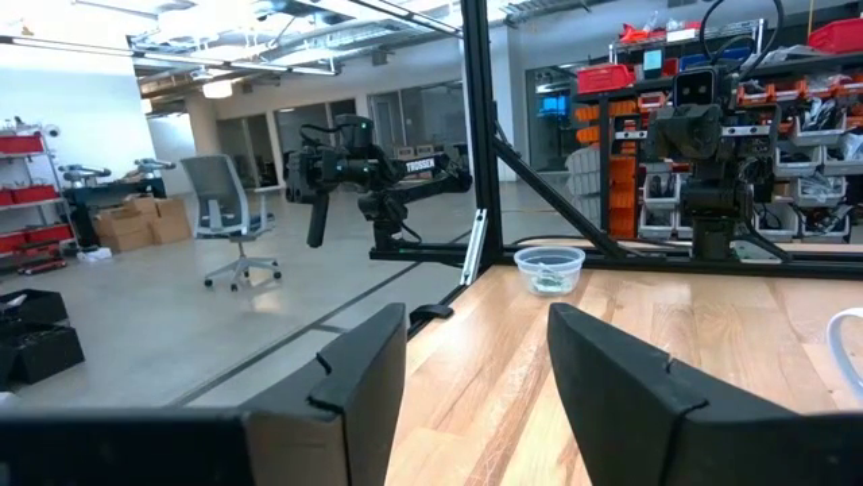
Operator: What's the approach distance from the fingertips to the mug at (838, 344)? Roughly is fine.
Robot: 18 centimeters
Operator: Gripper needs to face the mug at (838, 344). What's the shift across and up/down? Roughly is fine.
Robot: 29 centimeters to the right; 13 centimeters down
